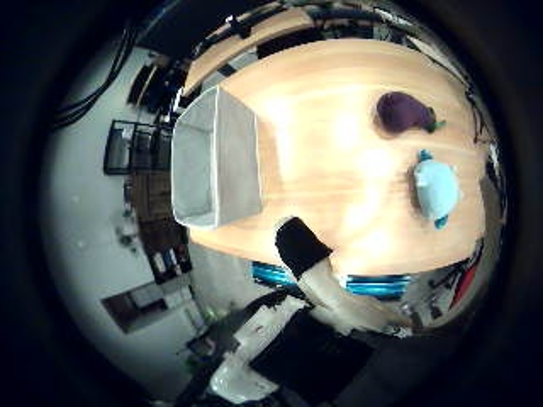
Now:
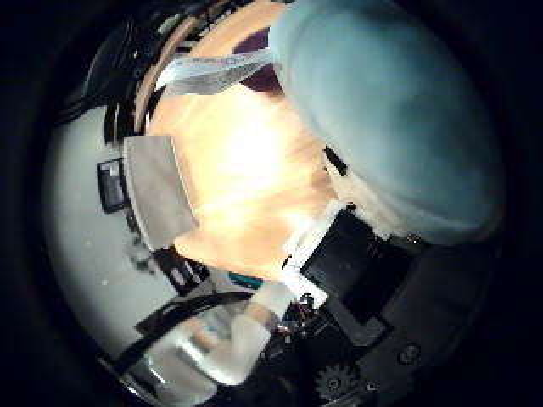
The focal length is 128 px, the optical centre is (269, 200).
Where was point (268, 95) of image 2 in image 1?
[385, 133]
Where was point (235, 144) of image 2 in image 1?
[351, 152]
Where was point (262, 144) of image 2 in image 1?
[374, 162]
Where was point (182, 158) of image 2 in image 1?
[267, 141]
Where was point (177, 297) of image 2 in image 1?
[151, 283]
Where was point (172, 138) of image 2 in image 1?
[256, 115]
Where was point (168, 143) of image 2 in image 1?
[253, 118]
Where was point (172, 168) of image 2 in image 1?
[253, 145]
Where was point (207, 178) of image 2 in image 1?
[305, 169]
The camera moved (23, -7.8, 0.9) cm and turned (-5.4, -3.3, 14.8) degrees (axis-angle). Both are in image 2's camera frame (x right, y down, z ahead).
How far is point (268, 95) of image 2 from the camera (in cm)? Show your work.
In image 1: (385, 133)
Lens distortion: too large to triangulate
Depth ≈ 16.3 cm
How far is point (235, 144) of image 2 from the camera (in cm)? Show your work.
In image 1: (351, 152)
Lens distortion: too large to triangulate
Depth ≈ 22.0 cm
